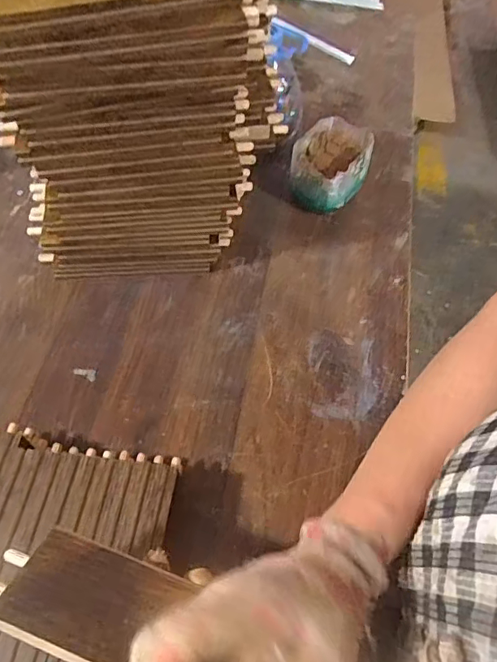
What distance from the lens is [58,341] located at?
56.1 cm

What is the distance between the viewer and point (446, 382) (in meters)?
0.35

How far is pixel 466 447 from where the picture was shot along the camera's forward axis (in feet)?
0.93

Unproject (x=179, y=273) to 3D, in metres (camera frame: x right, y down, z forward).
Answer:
(-0.078, -0.064, 0.618)

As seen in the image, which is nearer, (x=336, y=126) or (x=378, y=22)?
(x=336, y=126)

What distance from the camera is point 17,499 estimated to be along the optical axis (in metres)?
0.42

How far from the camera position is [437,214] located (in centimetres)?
178.7

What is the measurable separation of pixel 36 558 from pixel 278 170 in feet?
1.82

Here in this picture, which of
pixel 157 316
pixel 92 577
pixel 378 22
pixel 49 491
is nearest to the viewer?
pixel 92 577

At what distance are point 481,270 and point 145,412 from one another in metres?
1.37

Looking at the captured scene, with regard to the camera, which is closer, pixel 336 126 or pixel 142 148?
pixel 142 148

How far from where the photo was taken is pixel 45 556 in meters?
0.32

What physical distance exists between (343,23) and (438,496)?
86.4 centimetres

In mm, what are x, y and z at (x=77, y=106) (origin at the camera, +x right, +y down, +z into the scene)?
(-130, -170, 427)

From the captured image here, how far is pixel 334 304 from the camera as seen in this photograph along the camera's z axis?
1.985 feet

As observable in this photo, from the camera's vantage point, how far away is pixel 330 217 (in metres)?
0.69

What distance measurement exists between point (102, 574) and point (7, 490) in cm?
15.0

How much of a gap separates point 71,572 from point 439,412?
0.833 feet

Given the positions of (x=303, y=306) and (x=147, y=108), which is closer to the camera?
(x=147, y=108)

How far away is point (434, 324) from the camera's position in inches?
61.16

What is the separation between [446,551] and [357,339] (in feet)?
1.13

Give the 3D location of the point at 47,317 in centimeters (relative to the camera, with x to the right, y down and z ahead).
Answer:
(-21.6, -1.3, 58.0)

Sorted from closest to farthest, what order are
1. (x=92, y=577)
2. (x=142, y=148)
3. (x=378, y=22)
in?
(x=92, y=577) < (x=142, y=148) < (x=378, y=22)
